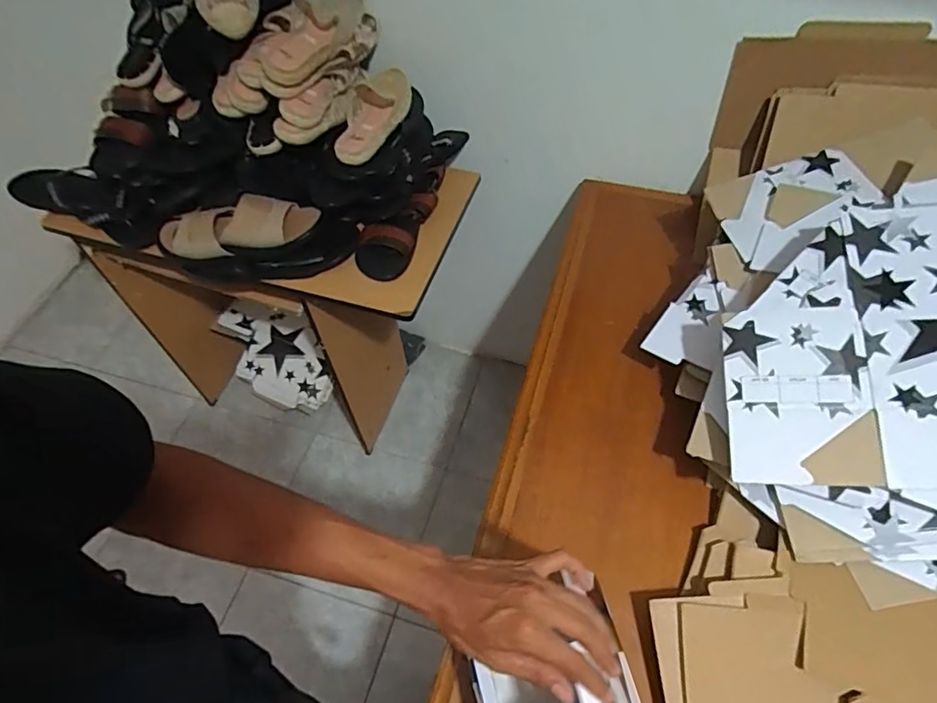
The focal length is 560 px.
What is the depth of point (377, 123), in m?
0.928
